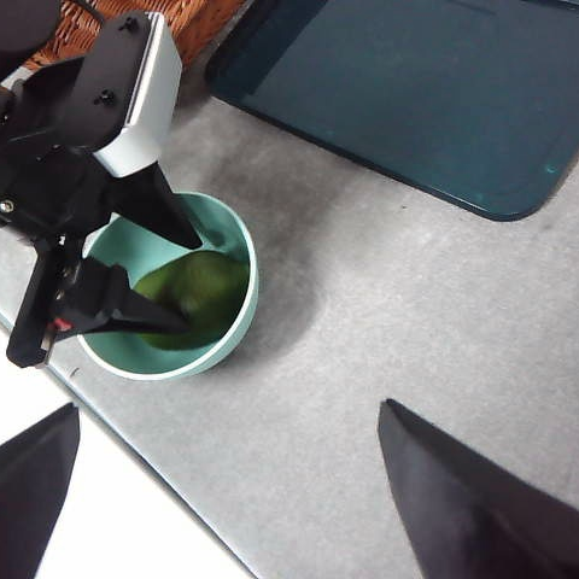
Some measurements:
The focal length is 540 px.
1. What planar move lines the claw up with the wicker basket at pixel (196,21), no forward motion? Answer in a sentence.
The end effector points straight at the wicker basket at pixel (196,21) after shifting 2.5 centimeters left and 11.1 centimeters up.
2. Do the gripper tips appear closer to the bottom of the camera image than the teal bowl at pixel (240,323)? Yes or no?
Yes.
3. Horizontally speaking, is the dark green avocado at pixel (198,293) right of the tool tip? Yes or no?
no
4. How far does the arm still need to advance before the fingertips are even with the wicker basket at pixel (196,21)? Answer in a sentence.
Depth-wise, along the approach, the wicker basket at pixel (196,21) lies in front of the fingers by 35.9 centimeters.
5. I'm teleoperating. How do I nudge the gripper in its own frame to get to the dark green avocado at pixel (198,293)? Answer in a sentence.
The hand-frame displacement from the fingertips to the dark green avocado at pixel (198,293) is 1.8 centimeters left, 4.4 centimeters down and 18.6 centimeters forward.
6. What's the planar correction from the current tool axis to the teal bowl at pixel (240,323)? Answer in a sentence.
Aligning the claw with the teal bowl at pixel (240,323) in the tool frame takes 0.6 centimeters right and 5.4 centimeters down.
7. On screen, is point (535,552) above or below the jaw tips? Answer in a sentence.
Point (535,552) appears below the jaw tips in the image.
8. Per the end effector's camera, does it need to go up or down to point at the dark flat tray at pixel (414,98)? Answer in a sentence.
For the fingers to point right at the dark flat tray at pixel (414,98), the wrist-cam view says move up.
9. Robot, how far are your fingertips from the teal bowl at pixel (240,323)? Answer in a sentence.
The distance separating the teal bowl at pixel (240,323) from the fingertips is 17.5 centimeters.
